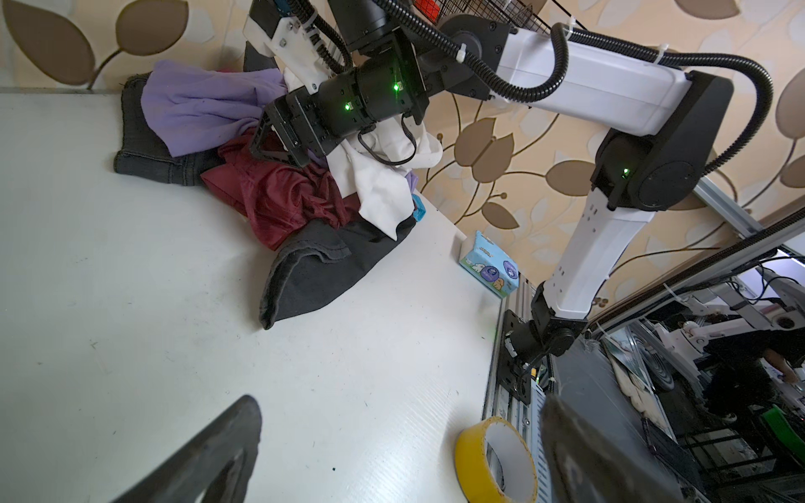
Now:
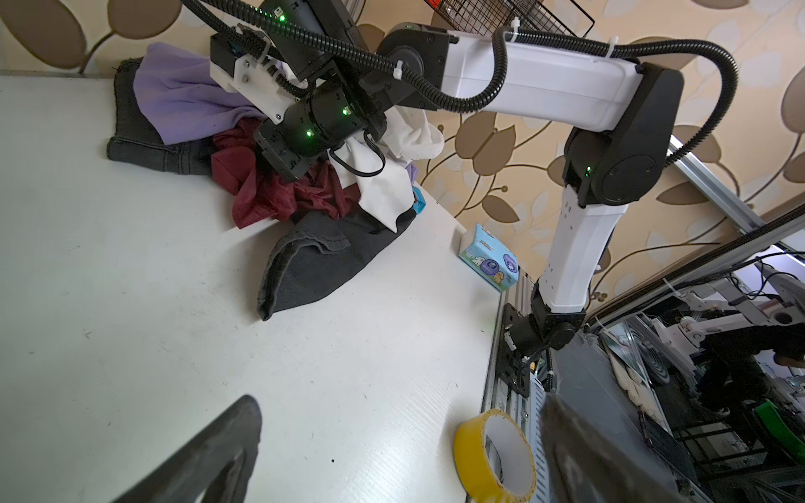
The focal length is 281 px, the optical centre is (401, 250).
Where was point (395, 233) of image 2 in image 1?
[395, 241]
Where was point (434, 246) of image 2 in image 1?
[434, 253]
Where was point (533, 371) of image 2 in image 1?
[535, 378]
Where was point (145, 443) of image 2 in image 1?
[149, 452]
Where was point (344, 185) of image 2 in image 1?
[344, 195]
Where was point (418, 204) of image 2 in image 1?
[418, 212]
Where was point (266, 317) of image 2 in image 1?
[267, 326]
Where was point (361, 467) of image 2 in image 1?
[362, 475]
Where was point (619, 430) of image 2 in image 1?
[622, 437]
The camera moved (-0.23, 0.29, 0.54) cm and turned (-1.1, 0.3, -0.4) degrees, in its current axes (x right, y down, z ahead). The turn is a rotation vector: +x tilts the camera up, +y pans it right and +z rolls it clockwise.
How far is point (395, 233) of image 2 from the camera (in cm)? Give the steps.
Match in image 1: (395, 241)
Lens distortion: small
Without the rotation = (395, 241) rotated by (1.1, -0.3, 0.4) degrees = (394, 236)
Disparity in y = 236 - 233 = 3 px, too small to triangulate
Depth by eye ≈ 51.4 cm
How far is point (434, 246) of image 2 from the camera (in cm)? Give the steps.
Match in image 1: (434, 253)
Lens distortion: small
Without the rotation = (434, 253) rotated by (1.1, -0.3, 0.4) degrees = (433, 248)
Disparity in y = 248 - 246 = 2 px, too small to triangulate
Depth by eye ≈ 62.0 cm
